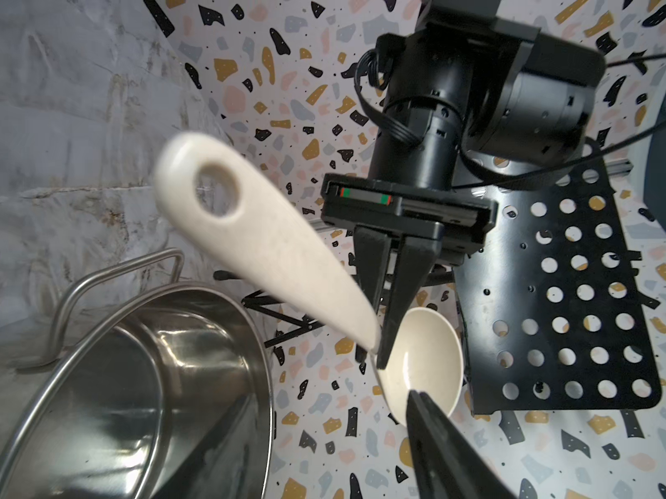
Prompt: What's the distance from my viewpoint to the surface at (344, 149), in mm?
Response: 725 mm.

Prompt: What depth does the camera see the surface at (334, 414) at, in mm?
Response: 626 mm.

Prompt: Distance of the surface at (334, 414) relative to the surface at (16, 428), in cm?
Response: 57.7 cm.

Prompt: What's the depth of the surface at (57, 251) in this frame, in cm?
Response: 29.9 cm.

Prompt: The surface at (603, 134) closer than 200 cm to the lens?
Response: Yes.

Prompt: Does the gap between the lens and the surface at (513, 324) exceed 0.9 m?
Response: No.

